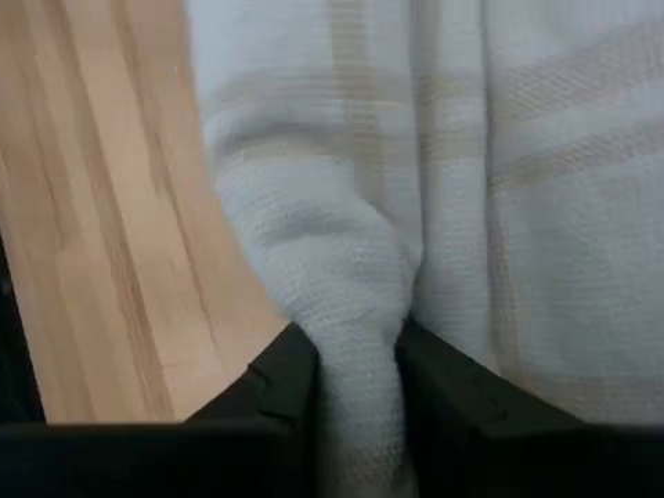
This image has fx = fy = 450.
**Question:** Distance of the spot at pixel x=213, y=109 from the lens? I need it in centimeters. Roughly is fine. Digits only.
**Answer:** 10

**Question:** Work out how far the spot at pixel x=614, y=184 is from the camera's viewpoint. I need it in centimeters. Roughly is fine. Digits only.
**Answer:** 9

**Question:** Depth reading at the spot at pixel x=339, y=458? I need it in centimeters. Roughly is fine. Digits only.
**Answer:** 8

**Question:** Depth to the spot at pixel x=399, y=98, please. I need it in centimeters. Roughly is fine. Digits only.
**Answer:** 10

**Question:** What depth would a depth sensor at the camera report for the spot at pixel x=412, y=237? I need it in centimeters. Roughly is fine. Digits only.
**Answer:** 10

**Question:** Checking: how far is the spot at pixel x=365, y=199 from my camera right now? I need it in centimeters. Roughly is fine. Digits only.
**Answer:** 10

